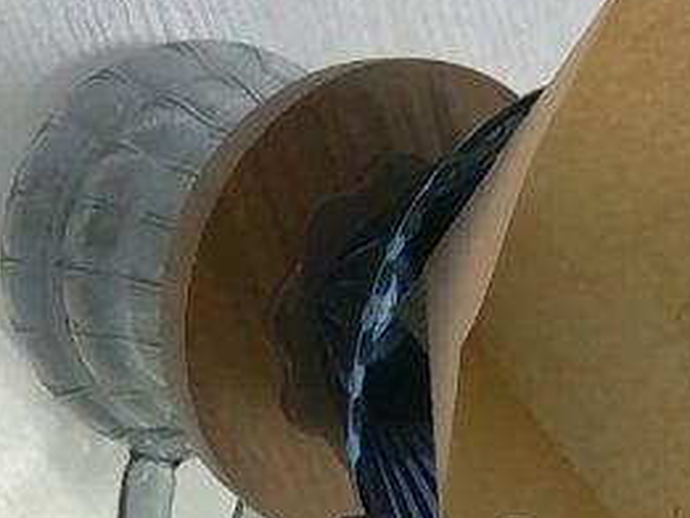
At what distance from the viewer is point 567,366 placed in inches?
6.98

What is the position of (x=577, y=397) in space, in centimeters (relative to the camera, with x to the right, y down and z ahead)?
(4.1, 2.4, 17.9)

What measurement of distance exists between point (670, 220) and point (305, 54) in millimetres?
165

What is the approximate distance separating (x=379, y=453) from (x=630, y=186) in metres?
0.057

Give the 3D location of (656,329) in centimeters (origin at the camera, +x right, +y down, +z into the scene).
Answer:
(5.3, 1.2, 17.1)

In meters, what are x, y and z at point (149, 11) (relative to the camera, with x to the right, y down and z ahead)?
(-0.049, -0.062, 0.280)

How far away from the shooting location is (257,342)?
18.9 centimetres

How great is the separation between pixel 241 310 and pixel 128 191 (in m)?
0.057

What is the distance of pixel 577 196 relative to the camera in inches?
6.29

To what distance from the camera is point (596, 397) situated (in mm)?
178

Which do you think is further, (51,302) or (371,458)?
(51,302)

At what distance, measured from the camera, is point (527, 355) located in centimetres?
17.8

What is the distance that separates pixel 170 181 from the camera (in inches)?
8.83

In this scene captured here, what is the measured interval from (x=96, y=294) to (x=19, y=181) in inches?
1.63

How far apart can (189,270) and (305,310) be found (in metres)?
0.024

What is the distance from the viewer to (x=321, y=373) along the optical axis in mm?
196

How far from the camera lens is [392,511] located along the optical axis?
16.1 centimetres

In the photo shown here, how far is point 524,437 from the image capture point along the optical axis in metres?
0.175

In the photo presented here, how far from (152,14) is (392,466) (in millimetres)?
162
